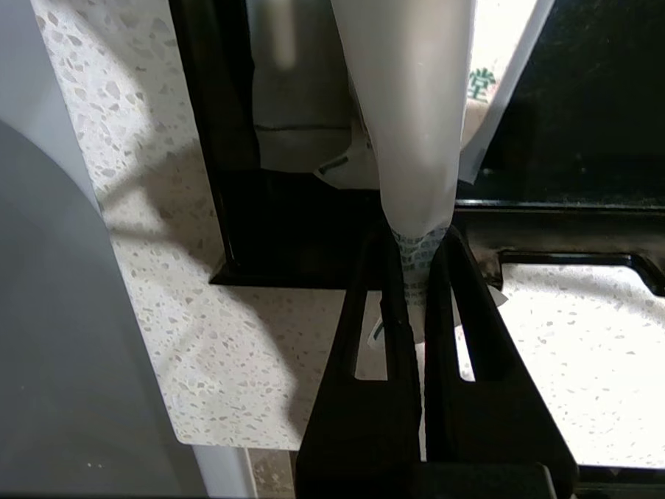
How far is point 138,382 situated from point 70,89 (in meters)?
1.079

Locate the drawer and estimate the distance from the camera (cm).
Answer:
(635,224), 15.3 cm

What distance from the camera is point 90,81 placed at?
171mm

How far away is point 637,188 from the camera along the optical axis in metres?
0.155

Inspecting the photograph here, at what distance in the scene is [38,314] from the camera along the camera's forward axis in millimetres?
1051

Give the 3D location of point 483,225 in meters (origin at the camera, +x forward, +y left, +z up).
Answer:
(0.161, -0.052, 0.008)

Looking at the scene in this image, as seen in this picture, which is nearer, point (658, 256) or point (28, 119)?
point (658, 256)

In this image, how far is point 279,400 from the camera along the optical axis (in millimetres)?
249

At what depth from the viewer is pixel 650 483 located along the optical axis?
36.8 centimetres

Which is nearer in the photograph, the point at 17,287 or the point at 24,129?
the point at 24,129

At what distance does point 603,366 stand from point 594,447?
6.1 cm

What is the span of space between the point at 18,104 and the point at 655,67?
472 millimetres

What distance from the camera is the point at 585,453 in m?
0.246

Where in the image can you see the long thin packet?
[415,119]

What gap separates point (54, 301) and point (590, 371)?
1.069 metres

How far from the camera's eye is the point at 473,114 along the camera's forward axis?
14.2 cm

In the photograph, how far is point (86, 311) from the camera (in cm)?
103.7

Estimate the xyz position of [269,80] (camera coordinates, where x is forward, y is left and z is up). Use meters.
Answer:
(0.143, 0.018, 0.049)

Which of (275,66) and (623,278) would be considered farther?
(623,278)
